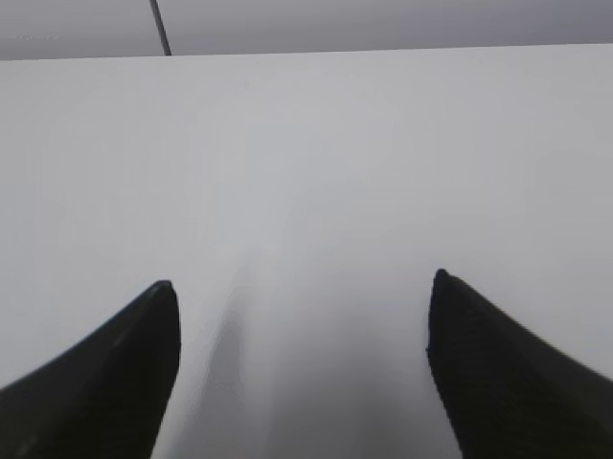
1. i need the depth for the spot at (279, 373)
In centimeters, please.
The spot at (279, 373) sits about 15.1 centimeters away.
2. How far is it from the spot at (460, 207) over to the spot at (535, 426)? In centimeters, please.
About 12.9 centimeters apart.
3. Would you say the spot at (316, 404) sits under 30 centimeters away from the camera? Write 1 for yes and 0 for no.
1
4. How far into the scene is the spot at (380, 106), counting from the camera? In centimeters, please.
Approximately 24.6 centimeters.
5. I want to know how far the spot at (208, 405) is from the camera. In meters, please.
It's roughly 0.146 meters from the lens.
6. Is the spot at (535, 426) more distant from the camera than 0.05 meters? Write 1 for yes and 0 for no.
1
